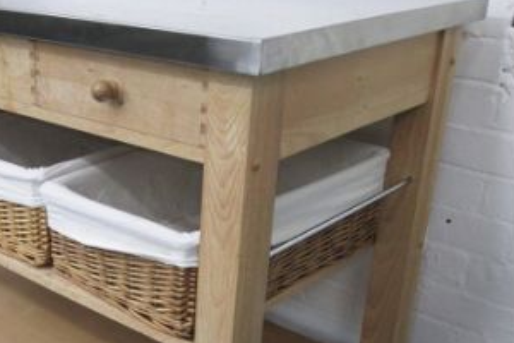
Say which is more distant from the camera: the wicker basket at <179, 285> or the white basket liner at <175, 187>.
the white basket liner
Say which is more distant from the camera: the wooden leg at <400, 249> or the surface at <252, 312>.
the wooden leg at <400, 249>
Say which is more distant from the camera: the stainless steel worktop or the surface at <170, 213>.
the surface at <170, 213>
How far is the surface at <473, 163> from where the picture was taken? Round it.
~2.2 metres
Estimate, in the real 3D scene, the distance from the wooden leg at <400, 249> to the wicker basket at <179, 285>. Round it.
~0.5 metres
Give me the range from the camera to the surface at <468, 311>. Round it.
~2.3 metres
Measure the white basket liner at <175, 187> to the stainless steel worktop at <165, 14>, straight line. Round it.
~0.4 metres
